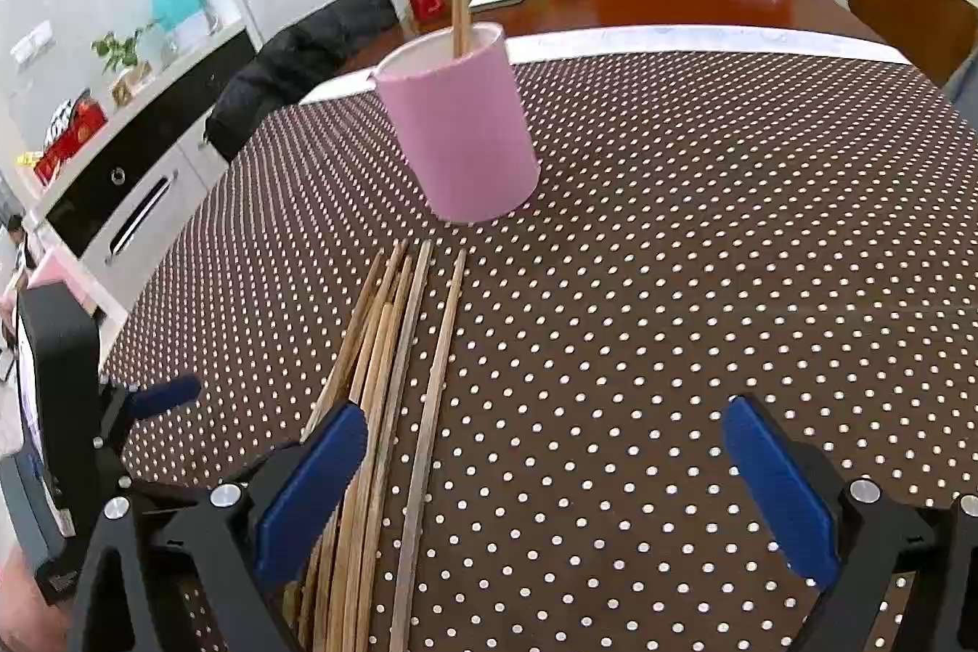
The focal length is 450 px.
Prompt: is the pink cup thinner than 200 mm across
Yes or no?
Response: Yes

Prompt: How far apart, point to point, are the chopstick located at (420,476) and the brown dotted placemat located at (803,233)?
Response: Somewhere around 238 mm.

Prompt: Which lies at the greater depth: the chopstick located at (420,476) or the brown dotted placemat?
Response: The brown dotted placemat lies farther out.

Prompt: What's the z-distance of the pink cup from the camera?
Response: It's roughly 230 mm from the lens.

